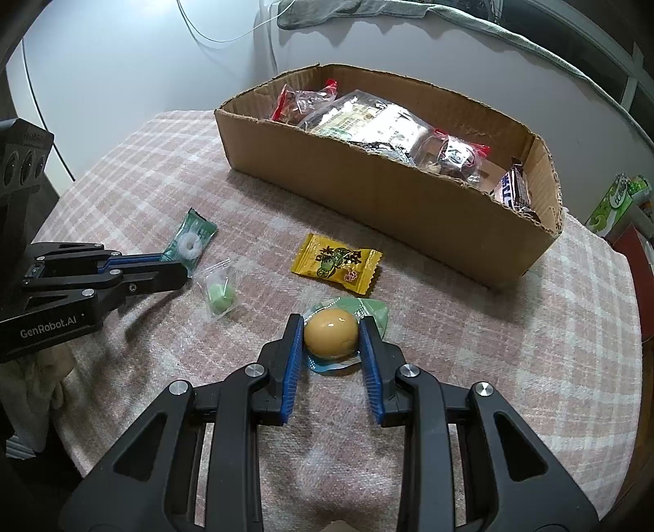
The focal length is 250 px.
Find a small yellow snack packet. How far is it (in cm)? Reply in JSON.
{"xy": [323, 257], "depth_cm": 15.0}
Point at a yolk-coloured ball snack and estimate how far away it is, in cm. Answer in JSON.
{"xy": [332, 329], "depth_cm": 11.2}
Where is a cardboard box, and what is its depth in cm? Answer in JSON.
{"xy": [453, 222], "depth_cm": 12.1}
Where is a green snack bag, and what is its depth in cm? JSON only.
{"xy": [196, 231], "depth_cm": 15.8}
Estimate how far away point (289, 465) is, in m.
0.088
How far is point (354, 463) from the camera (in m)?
0.088
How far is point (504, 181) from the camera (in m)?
0.153
